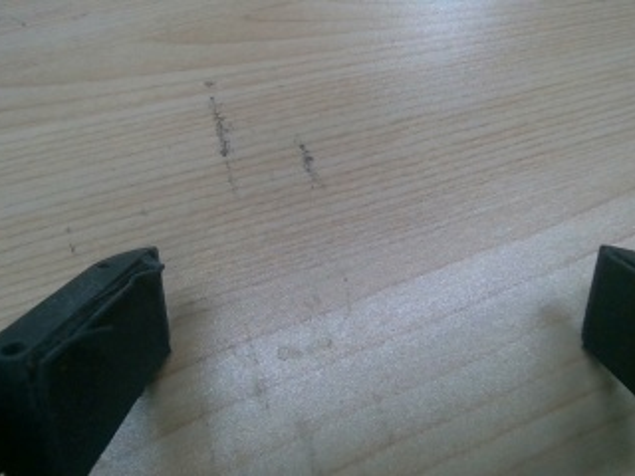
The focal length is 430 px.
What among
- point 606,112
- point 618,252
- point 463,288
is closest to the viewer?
point 618,252

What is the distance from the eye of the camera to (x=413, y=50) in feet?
0.449

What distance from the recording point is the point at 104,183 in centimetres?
11.8

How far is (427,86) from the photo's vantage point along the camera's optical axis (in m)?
0.130

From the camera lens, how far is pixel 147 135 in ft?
0.410

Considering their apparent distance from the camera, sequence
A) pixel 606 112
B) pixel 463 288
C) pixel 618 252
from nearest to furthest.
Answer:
pixel 618 252 → pixel 463 288 → pixel 606 112

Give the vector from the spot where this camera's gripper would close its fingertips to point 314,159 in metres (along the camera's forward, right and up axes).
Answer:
(0.006, -0.014, 0.029)

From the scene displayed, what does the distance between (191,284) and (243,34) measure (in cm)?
8.7

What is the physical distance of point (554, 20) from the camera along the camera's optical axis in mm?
142

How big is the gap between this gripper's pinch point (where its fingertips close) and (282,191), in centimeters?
3.0

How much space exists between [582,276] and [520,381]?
0.031 meters

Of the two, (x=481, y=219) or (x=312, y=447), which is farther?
(x=481, y=219)

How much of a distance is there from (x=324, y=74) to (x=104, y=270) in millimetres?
90

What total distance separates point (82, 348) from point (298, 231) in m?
0.058

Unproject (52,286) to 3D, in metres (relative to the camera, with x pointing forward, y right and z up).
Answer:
(0.106, -0.064, -0.012)

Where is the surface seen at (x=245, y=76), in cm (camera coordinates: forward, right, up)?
(13.4, -2.2, 5.0)

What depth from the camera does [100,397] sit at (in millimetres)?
67

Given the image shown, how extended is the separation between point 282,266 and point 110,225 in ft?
0.153

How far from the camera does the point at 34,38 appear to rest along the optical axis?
0.145 meters

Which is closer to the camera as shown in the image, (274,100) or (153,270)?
(153,270)

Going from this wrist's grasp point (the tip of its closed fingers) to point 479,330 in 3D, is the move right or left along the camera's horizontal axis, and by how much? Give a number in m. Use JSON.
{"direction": "right", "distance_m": 0.024}

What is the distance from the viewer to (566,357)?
93 millimetres

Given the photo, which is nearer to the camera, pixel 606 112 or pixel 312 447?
pixel 312 447

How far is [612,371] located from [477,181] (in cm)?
5.4

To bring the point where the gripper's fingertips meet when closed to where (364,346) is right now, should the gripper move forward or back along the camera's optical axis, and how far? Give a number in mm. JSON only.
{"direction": "back", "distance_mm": 17}

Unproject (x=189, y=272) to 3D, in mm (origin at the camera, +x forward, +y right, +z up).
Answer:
(106, -31, -8)

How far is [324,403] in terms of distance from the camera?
0.091 m
